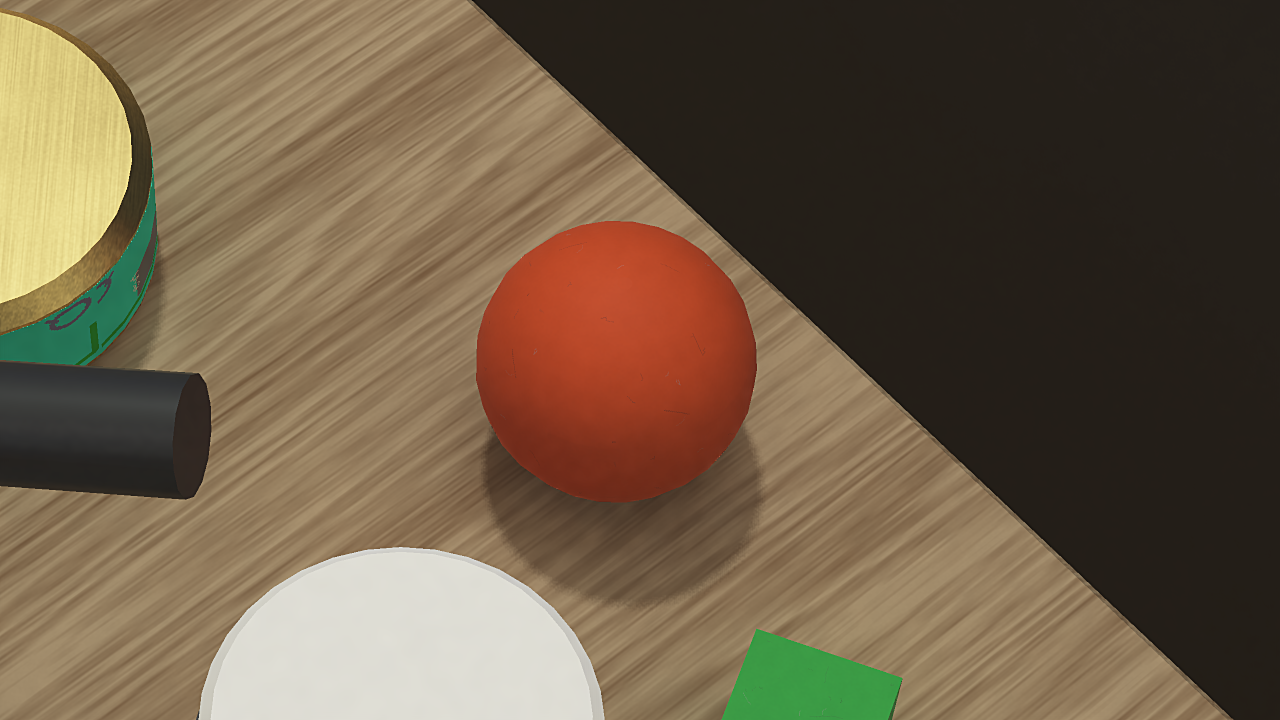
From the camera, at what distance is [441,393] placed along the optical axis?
812 millimetres

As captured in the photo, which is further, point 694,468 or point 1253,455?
point 1253,455

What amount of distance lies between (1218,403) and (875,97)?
12.4 cm

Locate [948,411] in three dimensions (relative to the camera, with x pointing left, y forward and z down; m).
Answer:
(-0.086, 1.080, 0.014)

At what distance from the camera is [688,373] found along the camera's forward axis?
0.761 m

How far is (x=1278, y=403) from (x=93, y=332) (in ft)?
1.006

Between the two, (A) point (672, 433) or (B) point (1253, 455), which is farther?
(B) point (1253, 455)

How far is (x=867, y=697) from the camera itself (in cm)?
74.6

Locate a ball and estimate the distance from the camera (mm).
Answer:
[616,361], 757 mm

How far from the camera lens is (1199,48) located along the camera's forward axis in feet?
2.916

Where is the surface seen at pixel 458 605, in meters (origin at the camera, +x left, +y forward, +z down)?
(0.028, 0.611, 0.039)

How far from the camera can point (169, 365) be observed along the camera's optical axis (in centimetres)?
81.2

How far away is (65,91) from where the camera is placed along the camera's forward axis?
805 mm

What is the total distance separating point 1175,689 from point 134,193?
23.4 centimetres

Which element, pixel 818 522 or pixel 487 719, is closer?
pixel 487 719

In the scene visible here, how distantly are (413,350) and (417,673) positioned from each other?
0.722ft

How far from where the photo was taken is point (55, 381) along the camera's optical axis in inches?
26.19

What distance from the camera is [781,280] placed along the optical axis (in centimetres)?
111.4
